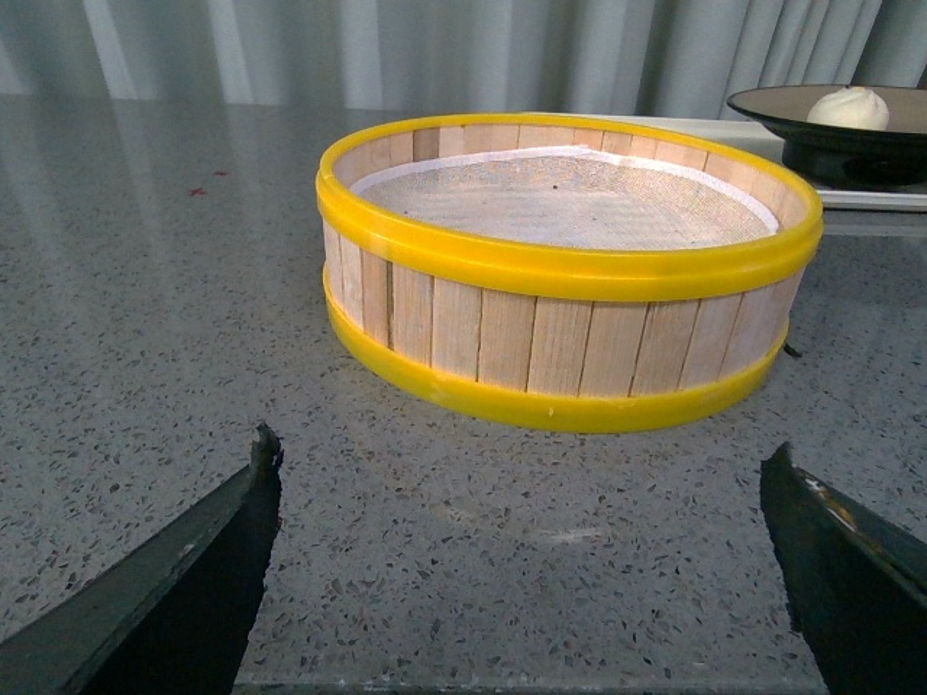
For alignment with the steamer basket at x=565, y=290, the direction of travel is right.
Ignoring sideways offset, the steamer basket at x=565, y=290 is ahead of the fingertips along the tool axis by 83 millimetres.
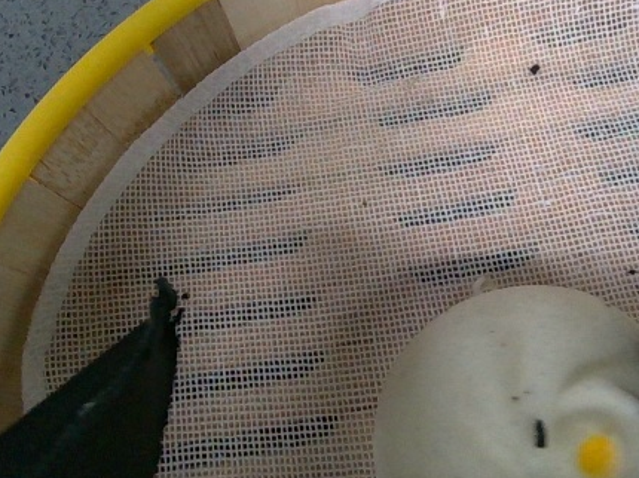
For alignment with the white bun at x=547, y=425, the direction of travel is right.
